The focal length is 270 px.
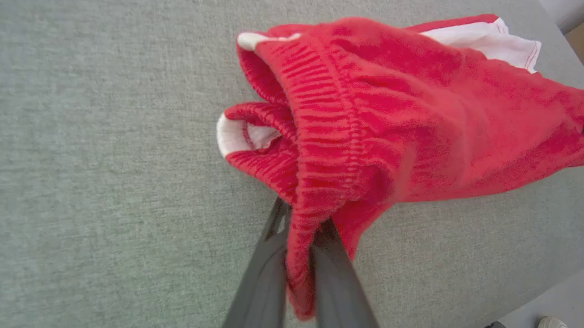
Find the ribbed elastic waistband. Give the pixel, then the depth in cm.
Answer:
(323,149), 8.4 cm

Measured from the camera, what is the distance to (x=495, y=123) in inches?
7.63

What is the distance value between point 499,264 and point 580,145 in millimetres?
127

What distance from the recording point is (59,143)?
116 millimetres

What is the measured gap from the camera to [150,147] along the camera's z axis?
0.13m

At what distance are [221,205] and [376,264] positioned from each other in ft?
0.31

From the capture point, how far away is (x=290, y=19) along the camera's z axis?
174 millimetres

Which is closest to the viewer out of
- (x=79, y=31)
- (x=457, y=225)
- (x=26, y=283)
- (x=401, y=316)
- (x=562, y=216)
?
(x=26, y=283)

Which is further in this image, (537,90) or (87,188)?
(537,90)

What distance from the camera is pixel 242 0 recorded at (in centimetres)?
16.6

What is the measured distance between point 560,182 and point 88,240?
14.35 inches

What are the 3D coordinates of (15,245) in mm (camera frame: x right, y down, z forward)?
(-104, 31, 106)

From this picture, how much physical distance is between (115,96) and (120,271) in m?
0.08

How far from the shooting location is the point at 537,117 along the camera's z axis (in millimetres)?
203

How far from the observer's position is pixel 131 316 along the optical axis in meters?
0.11

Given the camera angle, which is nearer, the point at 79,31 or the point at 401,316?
the point at 79,31

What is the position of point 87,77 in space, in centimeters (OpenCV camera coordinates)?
(-9.0, -3.8, 12.5)

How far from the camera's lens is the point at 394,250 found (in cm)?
16.1
